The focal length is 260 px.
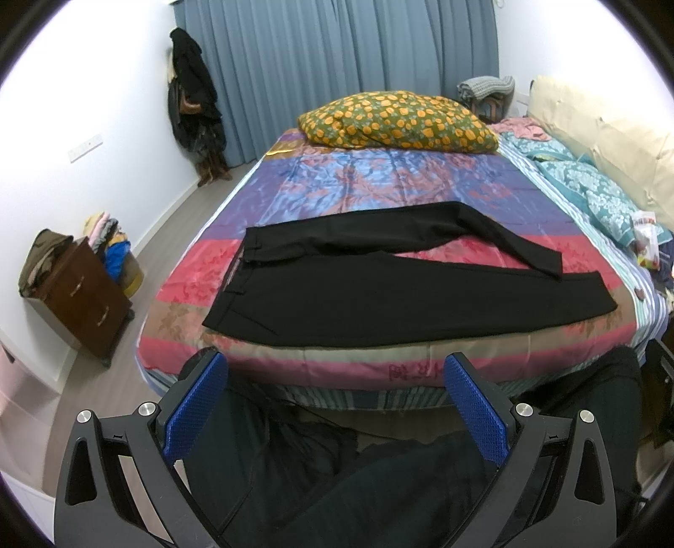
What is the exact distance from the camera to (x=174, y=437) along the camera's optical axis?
0.06 metres

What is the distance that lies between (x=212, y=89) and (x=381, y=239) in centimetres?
231.0

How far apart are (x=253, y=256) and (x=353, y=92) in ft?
7.06

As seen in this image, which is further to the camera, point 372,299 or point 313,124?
point 313,124

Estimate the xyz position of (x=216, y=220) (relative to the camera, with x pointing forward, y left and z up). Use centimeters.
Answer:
(77.5, 38.2, 19.1)

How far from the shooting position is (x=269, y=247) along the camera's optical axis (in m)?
0.61

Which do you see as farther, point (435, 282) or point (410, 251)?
point (410, 251)

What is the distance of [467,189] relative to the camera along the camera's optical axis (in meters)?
0.76

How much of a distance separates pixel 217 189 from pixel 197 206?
281 millimetres

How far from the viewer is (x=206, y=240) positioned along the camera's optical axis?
696mm

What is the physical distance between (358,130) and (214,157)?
1748mm

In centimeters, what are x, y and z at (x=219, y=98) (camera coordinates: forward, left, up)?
(192.3, 112.3, 176.6)

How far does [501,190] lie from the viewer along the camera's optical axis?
759 mm

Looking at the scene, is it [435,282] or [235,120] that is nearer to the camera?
[435,282]

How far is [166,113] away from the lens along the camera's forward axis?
63.87 inches

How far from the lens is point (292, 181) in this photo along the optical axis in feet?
2.98

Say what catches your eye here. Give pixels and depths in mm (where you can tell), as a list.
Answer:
- brown nightstand (80,295)
- colourful quilt (379,181): 830 mm
- yellow-flowered pillow (396,122): 998 mm

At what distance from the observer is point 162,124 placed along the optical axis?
161.5cm
